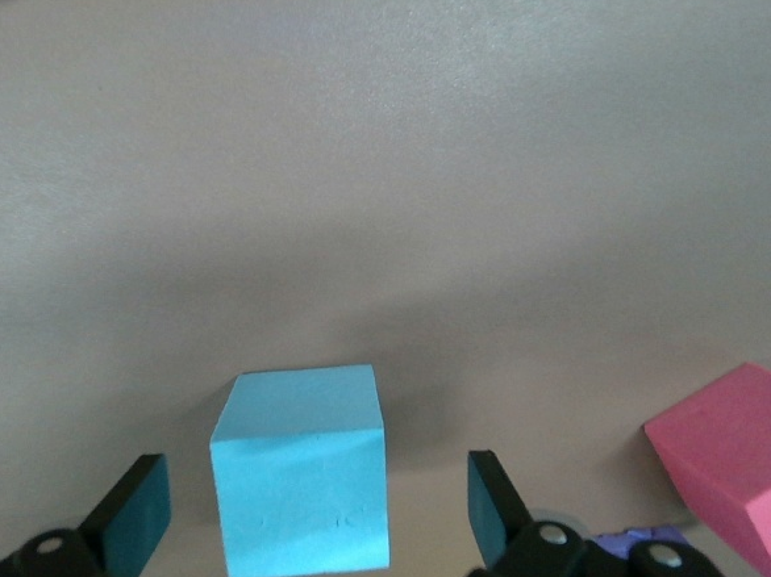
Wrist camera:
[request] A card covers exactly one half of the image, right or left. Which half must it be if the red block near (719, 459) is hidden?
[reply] right
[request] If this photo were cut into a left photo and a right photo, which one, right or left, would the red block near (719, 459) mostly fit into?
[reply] right
